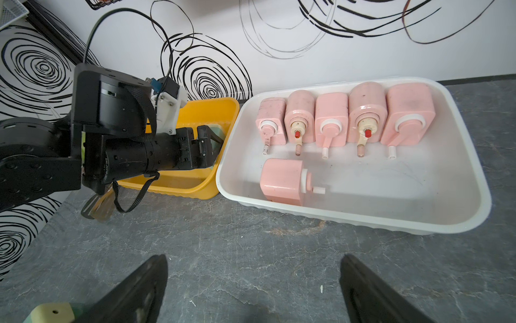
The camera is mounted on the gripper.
1. Quick question: if the gripper goes left, does it move toward the end pink sharpener at column 409, row 98? Yes or no?
No
2. As seen in the frame, should the white storage box at column 420, row 193 be carried up or down to reach the end pink sharpener at column 409, row 98?
Up
3. Do your fingertips sit left of the white storage box at column 420, row 193? Yes or no?
Yes
